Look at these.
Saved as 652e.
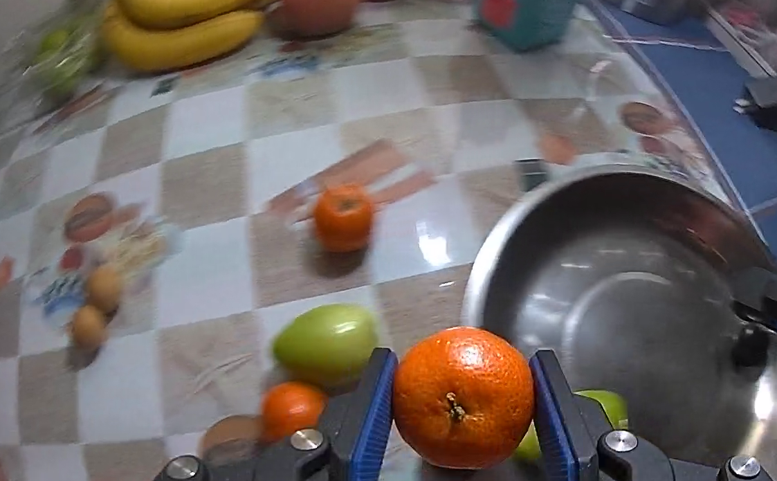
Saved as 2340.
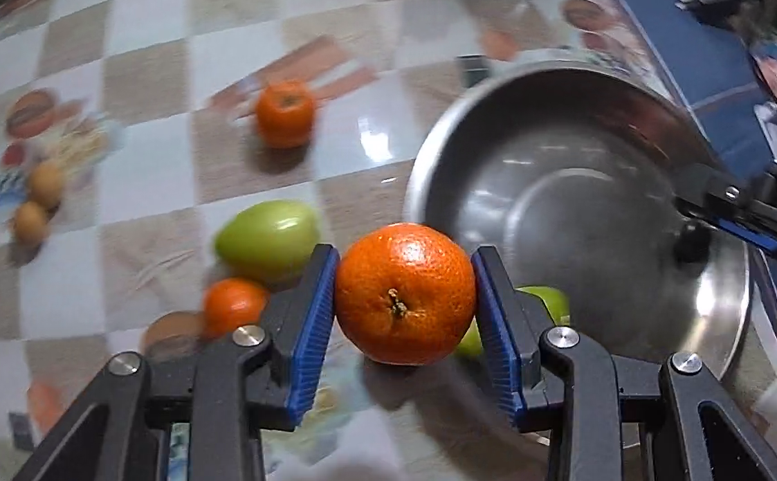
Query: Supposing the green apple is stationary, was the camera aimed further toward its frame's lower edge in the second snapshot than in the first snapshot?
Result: Yes.
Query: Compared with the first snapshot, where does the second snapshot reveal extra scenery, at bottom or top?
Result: Bottom.
